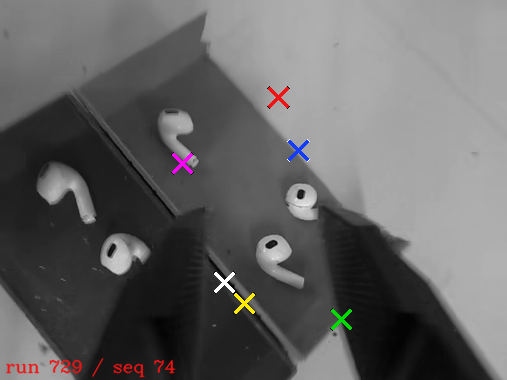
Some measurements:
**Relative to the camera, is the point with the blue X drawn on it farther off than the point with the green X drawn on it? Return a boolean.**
True

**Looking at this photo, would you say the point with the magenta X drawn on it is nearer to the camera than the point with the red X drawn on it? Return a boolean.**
True

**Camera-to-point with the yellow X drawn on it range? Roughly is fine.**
161 mm.

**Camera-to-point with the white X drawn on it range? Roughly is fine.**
164 mm.

